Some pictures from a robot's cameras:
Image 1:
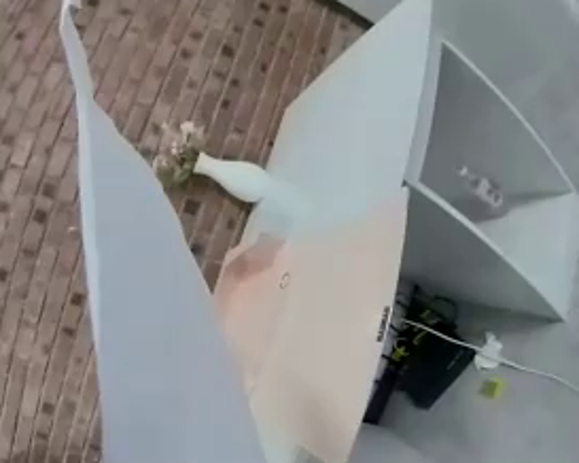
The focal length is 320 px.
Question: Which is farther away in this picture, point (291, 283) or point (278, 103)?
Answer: Point (278, 103)

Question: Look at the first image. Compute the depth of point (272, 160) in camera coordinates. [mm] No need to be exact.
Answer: 1120 mm

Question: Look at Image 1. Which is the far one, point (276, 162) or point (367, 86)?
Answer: Point (276, 162)

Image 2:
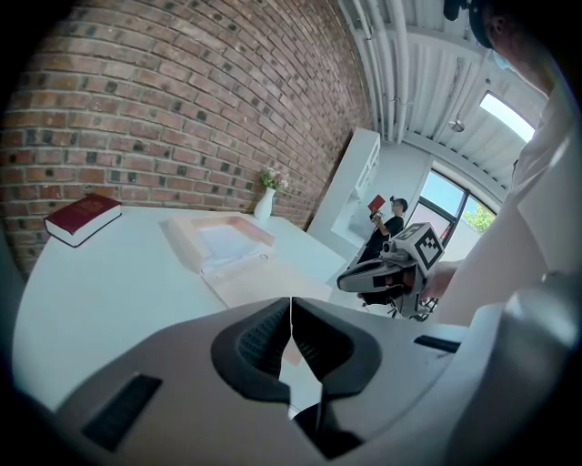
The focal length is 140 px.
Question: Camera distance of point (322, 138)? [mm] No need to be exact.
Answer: 1107 mm

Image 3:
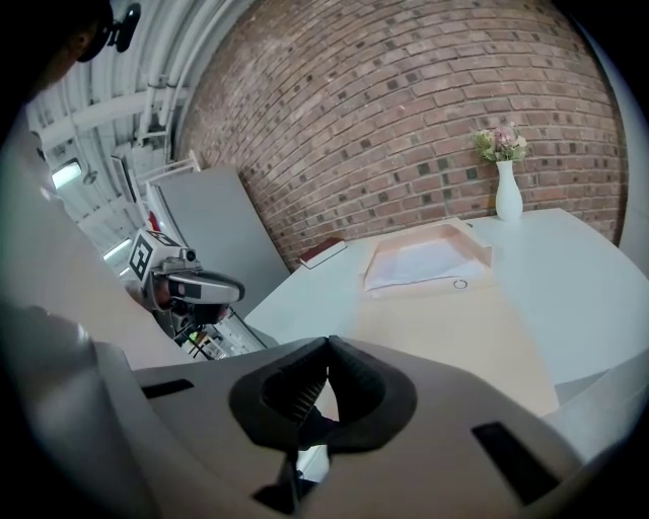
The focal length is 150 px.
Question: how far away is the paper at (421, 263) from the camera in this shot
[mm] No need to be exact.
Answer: 429 mm

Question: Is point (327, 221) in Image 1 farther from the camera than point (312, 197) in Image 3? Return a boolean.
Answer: False

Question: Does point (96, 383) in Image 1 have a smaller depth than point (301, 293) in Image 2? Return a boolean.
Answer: False

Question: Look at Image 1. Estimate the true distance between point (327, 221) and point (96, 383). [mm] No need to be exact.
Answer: 852 mm

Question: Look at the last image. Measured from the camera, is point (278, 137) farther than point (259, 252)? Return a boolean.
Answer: False

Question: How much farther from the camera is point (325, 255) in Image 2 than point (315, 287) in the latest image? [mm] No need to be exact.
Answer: 261 mm

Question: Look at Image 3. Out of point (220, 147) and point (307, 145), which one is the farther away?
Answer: Point (220, 147)

